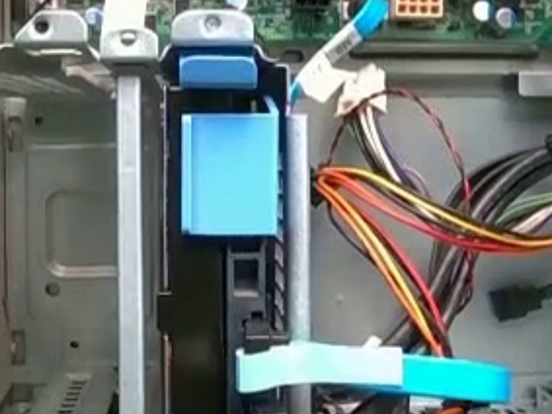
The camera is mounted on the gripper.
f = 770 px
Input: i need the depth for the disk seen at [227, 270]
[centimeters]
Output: approximately 17.2 centimeters
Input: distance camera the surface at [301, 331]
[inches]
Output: approximately 7.0 inches
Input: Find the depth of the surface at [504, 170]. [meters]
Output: approximately 0.283 meters
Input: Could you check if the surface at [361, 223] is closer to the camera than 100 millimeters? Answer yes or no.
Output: no
